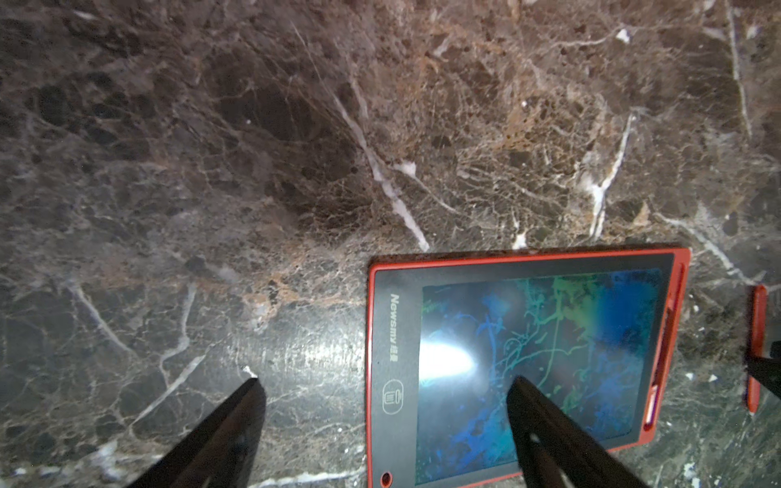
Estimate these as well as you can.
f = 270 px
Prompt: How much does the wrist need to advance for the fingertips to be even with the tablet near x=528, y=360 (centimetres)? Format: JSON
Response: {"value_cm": 5.6}

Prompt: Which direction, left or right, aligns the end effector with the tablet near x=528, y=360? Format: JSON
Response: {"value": "right"}

